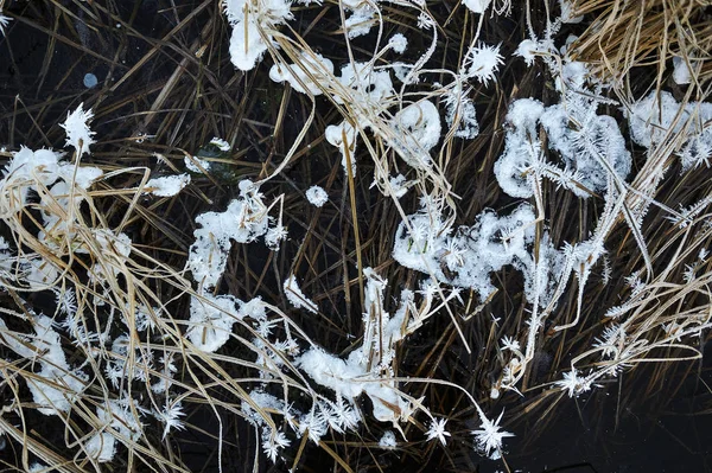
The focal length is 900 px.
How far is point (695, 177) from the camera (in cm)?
60.4
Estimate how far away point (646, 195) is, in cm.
58.0
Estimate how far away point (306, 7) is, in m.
0.60
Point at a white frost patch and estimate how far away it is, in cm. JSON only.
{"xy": [226, 231], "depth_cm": 59.9}
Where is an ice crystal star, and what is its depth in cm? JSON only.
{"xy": [78, 129], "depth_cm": 58.2}
